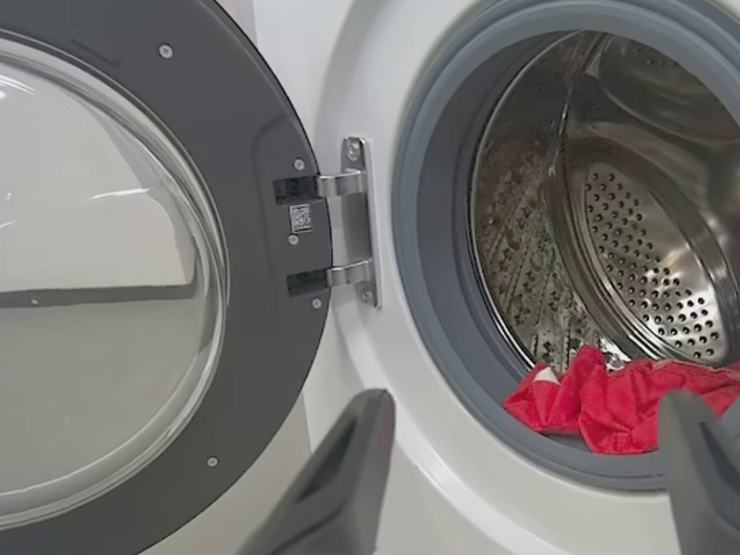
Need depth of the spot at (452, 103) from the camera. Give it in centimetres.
about 49cm

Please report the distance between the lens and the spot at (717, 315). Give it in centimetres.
about 72cm

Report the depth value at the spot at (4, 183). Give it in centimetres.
about 45cm

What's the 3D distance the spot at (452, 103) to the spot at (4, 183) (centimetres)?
about 28cm

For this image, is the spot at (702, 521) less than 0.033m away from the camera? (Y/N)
N

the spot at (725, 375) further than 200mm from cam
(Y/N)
Y

